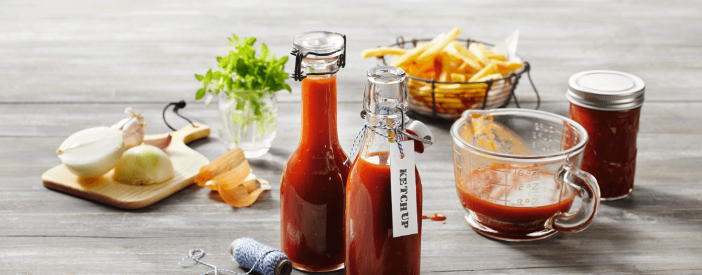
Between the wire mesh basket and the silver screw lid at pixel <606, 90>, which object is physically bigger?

The wire mesh basket.

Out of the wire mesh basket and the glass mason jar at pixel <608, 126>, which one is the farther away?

The wire mesh basket.

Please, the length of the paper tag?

7.9 centimeters.

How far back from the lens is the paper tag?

80.9 centimeters.

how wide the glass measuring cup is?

16.4 centimeters.

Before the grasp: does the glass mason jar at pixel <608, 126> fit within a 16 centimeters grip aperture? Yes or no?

Yes.

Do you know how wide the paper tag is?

2.2 centimeters.

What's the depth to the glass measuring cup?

92.8 centimeters.

